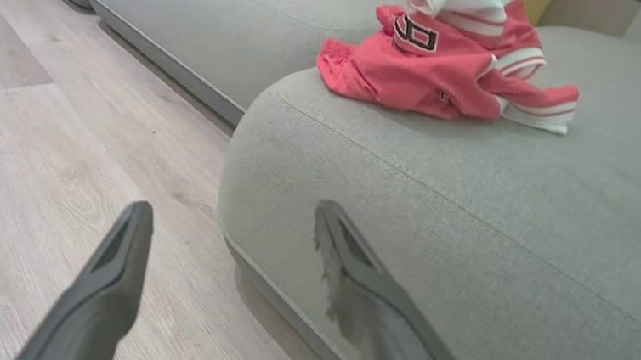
the seat at [553, 254] distance from viewpoint: 36.7 centimetres
point-to-point distance the seat at [553, 254]–the spot at [640, 230]: 8.4 centimetres
distance camera to the spot at [640, 230]: 38.7 centimetres
camera range to the spot at [203, 92]: 102.4 centimetres
excess range of the spot at [118, 58] relative to the spot at [8, 185]: 56.2 centimetres
dist the spot at [203, 92] to the spot at [8, 185]: 49.8 centimetres
